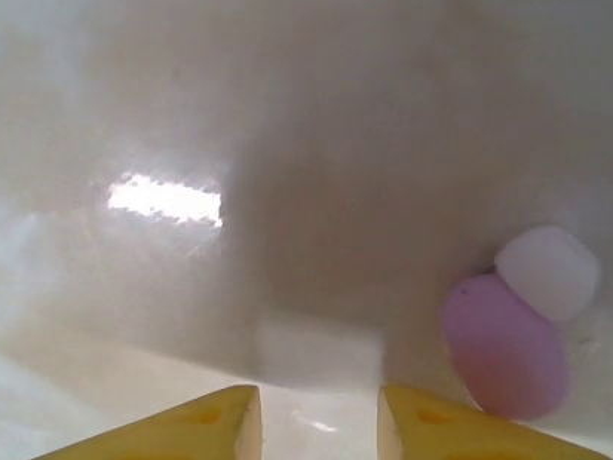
<question>Based on this photo, what's the distance between the point at (561, 334) and the point at (79, 18)? (Unit: centimeters) A rough figure will do. Number only.</question>
<answer>8</answer>
<question>Based on this photo, what's the distance between the point at (305, 89) and the point at (76, 313)? (Unit: centimeters) A rough figure will do. Number only.</question>
<answer>6</answer>
<question>Based on this photo, what's the distance between the point at (558, 426) and the point at (597, 24)? (Unit: centimeters) A rough figure will do. Number only.</question>
<answer>6</answer>
<question>closer to camera: the point at (561, 334) or the point at (597, 24)?</question>
<answer>point at (597, 24)</answer>
<question>For this image, is the point at (79, 18) less than 3.7 cm away from the camera?</question>
<answer>nope</answer>
<question>How far is the point at (469, 172) from where the picture was taken? (Unit: centimeters) A rough figure will do. Number only.</question>
<answer>8</answer>
<question>How far back from the point at (305, 89) is the point at (76, 313) along the optical axis? (Unit: centimeters) A rough figure will do. Number only.</question>
<answer>3</answer>
